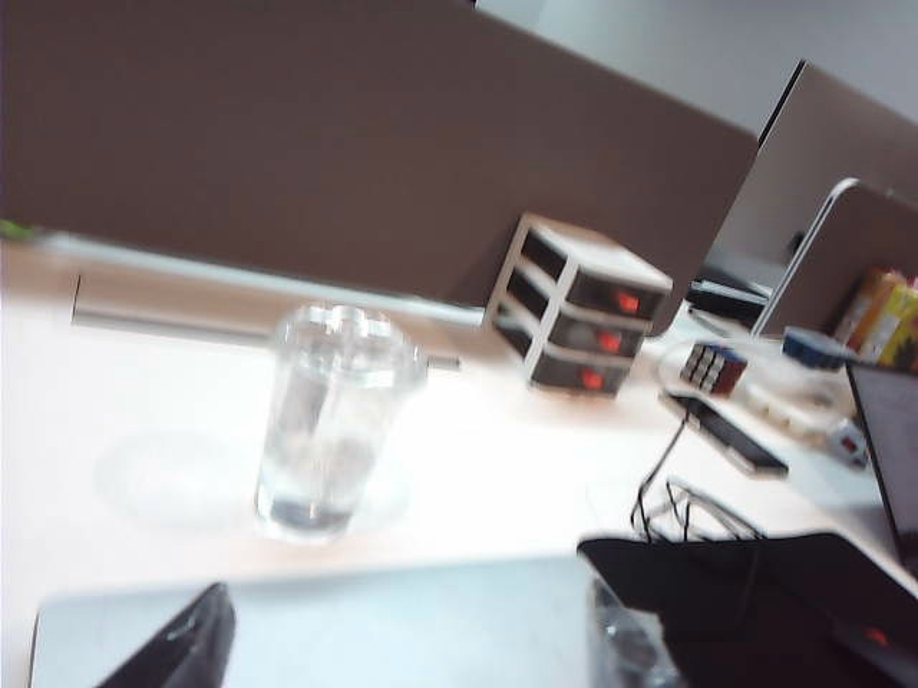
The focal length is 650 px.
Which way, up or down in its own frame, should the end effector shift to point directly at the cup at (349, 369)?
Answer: down
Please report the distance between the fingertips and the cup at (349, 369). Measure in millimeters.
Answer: roughly 276 millimeters
